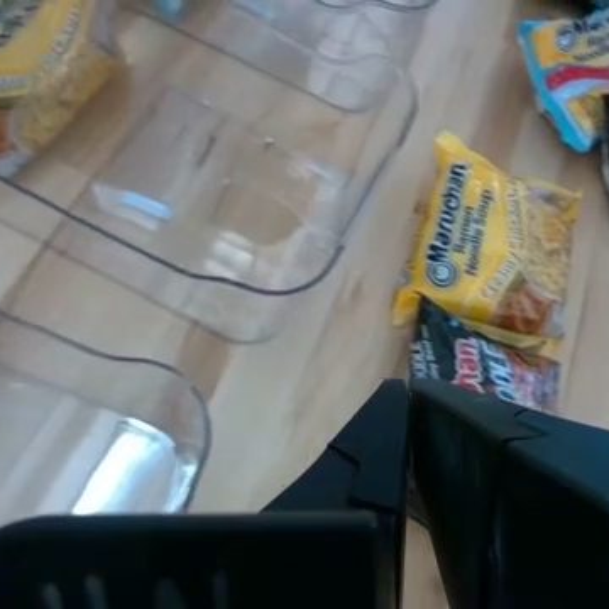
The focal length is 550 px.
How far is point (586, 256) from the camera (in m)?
0.441
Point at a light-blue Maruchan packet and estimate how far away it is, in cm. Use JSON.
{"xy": [582, 53], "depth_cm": 46.1}
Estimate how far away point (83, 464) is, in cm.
29.1
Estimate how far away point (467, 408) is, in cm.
8.4
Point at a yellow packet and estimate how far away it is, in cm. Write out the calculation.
Location: (489, 264)
Edges: (421, 227), (568, 265)
Span in the image = sqrt((568 - 421)^2 + (265 - 227)^2) = 152 px
True span: about 10.6 cm
Distance from the camera = focal length * true span / span in the image = 550 * 10.6 / 152 = 38.4 cm
